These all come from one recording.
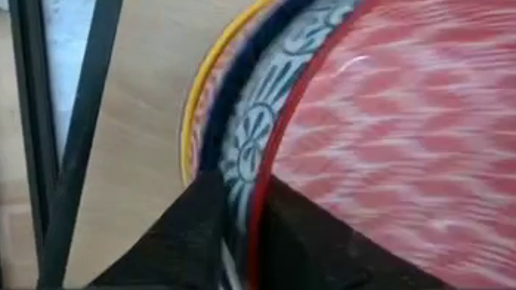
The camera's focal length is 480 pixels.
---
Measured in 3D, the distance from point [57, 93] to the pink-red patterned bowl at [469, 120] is 31.0 cm.
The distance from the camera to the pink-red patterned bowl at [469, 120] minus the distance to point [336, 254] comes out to 7.1 cm.
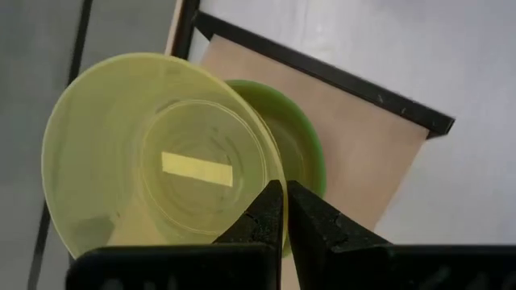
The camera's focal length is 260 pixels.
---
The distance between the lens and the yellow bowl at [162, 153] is 15.2 cm.
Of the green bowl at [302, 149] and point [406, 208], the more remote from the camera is point [406, 208].
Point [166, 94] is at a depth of 13.9 cm.
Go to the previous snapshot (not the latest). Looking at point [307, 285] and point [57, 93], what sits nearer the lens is point [307, 285].
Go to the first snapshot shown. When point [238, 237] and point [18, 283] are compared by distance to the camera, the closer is point [238, 237].
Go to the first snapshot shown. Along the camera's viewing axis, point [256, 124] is 9.7 cm out.
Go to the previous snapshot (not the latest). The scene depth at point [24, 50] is 34.1 cm.
